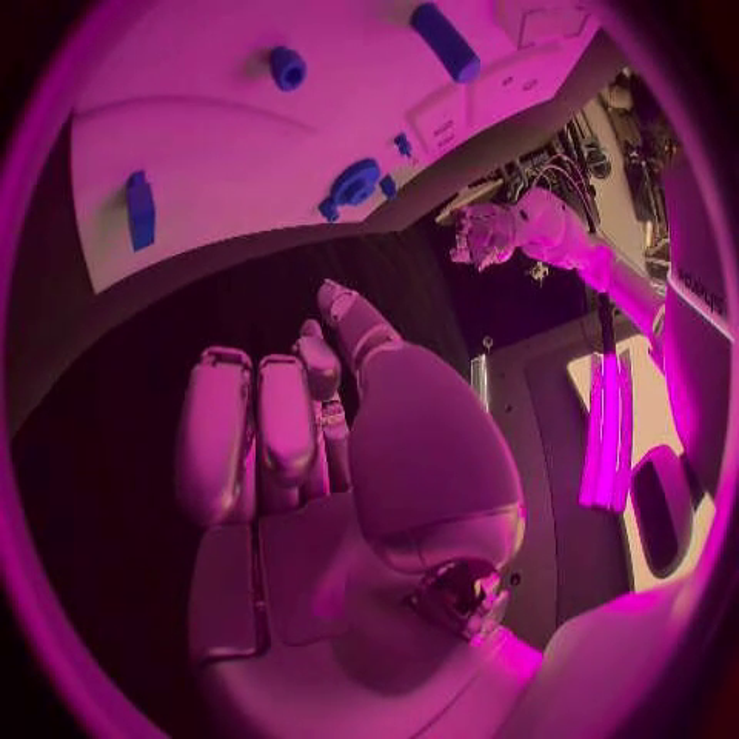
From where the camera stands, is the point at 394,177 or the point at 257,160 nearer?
the point at 257,160

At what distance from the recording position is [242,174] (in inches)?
4.16

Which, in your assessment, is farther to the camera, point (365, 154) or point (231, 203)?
point (365, 154)

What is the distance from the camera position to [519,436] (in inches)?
68.19

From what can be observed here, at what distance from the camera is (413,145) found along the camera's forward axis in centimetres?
18.8

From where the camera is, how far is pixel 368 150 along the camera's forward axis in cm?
16.3

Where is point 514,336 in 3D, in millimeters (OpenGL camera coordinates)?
(2117, 361, -2456)

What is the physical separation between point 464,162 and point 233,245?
426 mm

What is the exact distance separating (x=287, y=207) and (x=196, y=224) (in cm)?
9.7

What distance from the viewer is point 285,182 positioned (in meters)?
0.145

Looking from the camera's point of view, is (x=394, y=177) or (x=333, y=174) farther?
(x=394, y=177)

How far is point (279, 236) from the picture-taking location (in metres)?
0.255

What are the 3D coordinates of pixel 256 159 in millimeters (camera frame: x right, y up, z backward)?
(-72, 113, -101)

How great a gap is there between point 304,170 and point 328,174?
3.7 cm

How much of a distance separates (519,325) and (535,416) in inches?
44.69

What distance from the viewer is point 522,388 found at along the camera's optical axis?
200.1 centimetres

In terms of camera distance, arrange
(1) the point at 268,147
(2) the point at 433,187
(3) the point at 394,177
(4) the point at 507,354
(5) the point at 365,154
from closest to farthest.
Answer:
(1) the point at 268,147
(5) the point at 365,154
(3) the point at 394,177
(2) the point at 433,187
(4) the point at 507,354

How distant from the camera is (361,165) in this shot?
6.91 inches

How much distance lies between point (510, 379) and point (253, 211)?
109.98 inches

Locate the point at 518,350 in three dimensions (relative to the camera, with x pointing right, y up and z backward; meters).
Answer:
(2.093, 0.199, -2.369)

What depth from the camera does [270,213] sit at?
0.174 meters

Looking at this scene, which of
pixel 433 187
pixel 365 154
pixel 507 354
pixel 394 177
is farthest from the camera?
pixel 507 354

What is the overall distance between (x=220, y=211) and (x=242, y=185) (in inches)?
1.05
